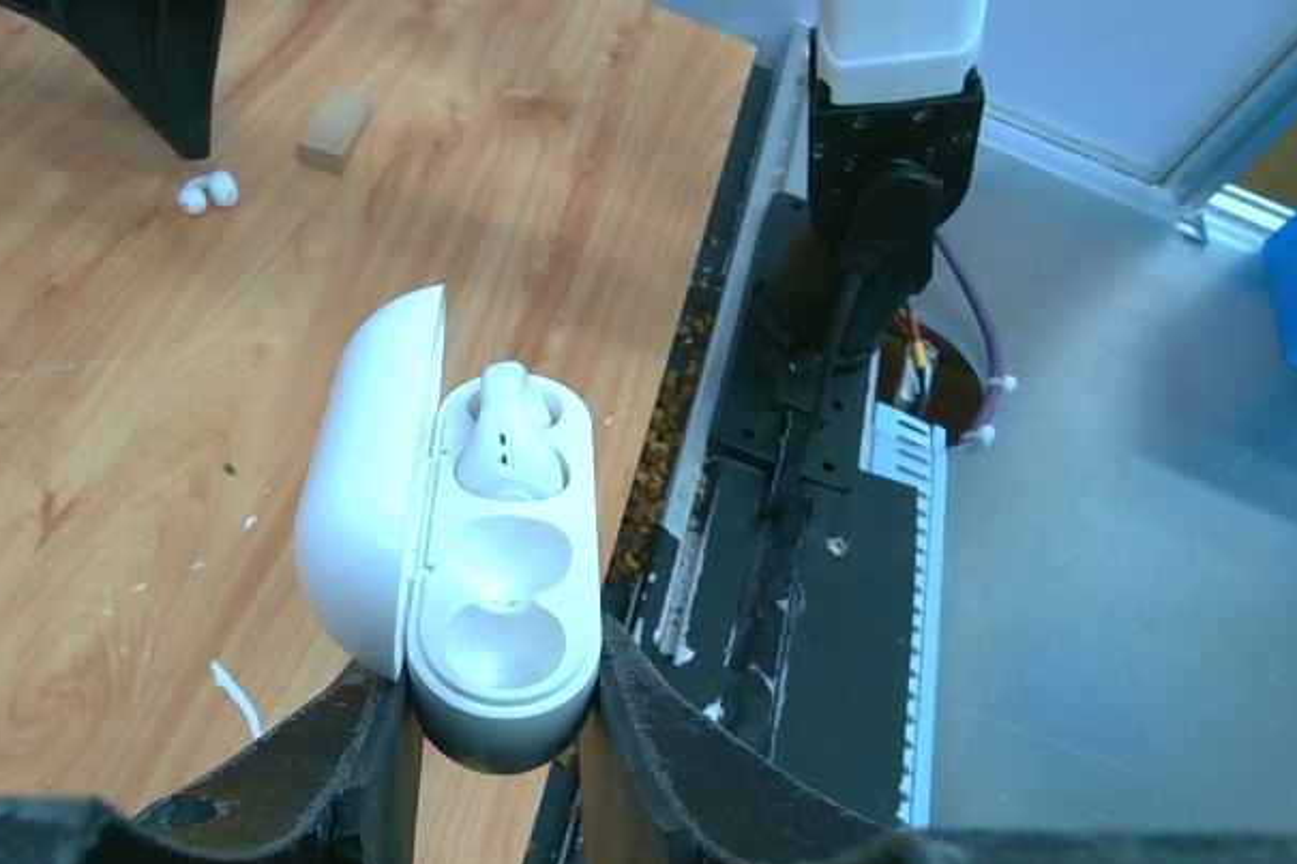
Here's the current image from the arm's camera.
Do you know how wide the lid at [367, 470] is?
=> ~0.5 in
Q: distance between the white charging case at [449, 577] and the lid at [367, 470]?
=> ~0.8 in
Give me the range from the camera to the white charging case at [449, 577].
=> ~4.6 in
